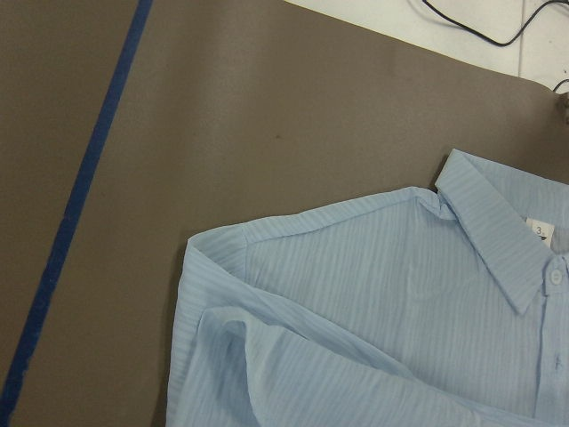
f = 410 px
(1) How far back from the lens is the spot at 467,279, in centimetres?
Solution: 31.8 centimetres
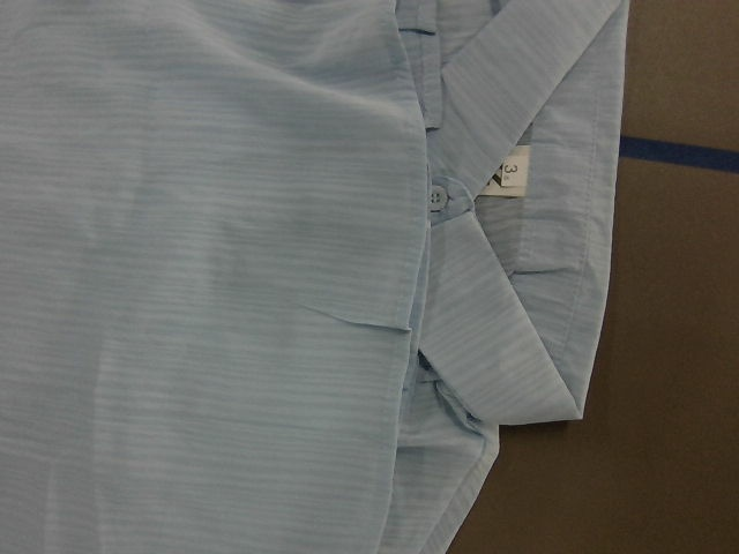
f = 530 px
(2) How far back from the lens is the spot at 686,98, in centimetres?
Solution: 24.9 centimetres
